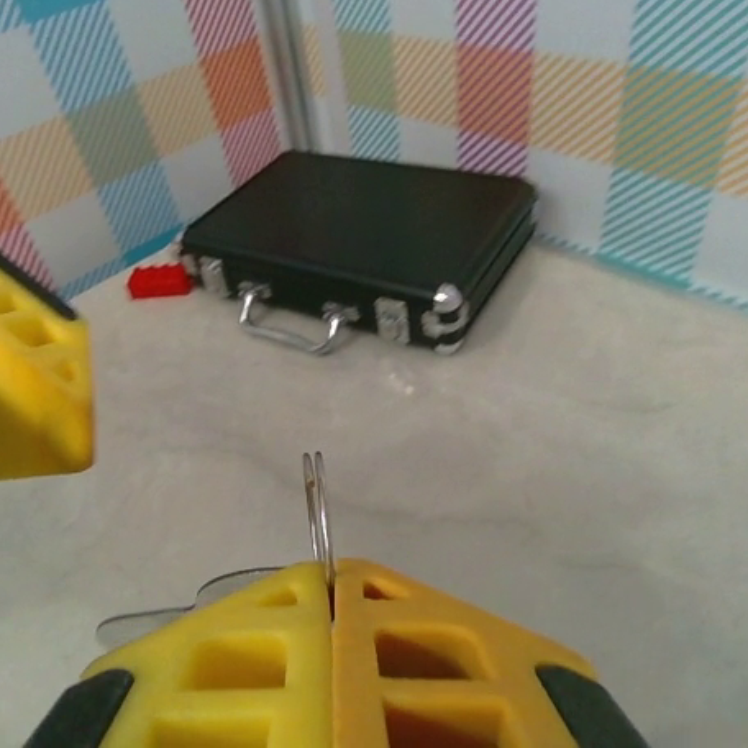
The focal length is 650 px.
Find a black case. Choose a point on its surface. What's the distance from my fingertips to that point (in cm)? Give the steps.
Where the fingertips would meet: pixel (330, 599), depth ≈ 9.3 cm
Black case: pixel (396, 251), depth ≈ 54.5 cm
Forward = object depth - fingertip depth = 54.5 - 9.3 = 45.2 cm
Right of the fingertips ≈ 6.2 cm
Down from the fingertips ≈ -12.4 cm
Distance = √(forward² + right² + down²) = √(45.2² + 6.2² + (-12.4)²) = 47.3 cm
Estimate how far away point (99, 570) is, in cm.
43.2
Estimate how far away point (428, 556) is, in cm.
40.0
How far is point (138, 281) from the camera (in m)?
0.668
